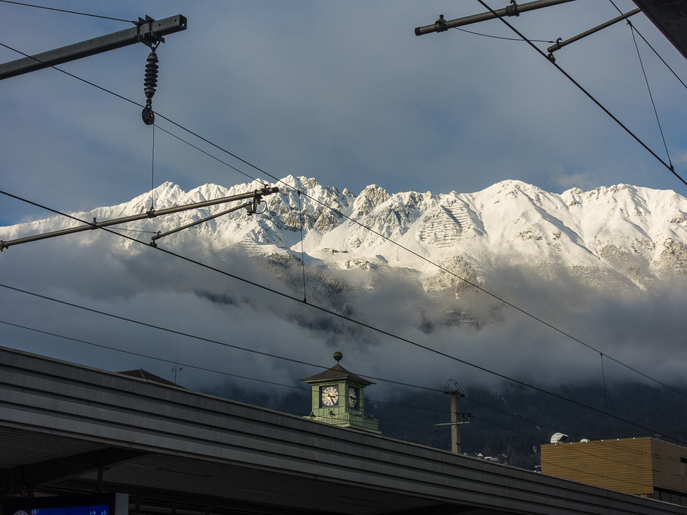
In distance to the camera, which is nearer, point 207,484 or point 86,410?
point 86,410

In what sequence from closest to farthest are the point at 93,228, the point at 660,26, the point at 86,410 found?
1. the point at 660,26
2. the point at 93,228
3. the point at 86,410

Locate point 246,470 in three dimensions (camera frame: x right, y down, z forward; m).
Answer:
(-2.52, 5.52, 22.08)

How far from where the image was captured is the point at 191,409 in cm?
1988

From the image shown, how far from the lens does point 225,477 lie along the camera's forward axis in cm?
2324

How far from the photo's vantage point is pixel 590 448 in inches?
2571

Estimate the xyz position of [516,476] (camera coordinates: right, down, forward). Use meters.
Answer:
(6.63, 8.40, 32.81)

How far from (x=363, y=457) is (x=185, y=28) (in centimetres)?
1699

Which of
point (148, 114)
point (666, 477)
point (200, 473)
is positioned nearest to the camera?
point (148, 114)

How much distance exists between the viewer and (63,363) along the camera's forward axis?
17085mm

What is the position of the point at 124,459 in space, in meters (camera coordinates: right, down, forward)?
(-4.87, 4.49, 18.86)

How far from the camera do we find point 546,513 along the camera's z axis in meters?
34.7

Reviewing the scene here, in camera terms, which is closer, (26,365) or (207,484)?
(26,365)

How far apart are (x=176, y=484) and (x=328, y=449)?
4467mm

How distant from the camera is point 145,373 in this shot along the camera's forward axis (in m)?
38.8

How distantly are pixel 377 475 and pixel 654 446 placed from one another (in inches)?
1656

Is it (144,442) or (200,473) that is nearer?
(144,442)

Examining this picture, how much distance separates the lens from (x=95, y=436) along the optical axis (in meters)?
17.5

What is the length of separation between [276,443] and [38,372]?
741cm

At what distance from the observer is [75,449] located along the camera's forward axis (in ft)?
62.7

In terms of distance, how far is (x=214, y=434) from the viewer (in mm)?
20384

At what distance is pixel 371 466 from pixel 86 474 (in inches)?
330

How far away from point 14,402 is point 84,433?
5.76 ft
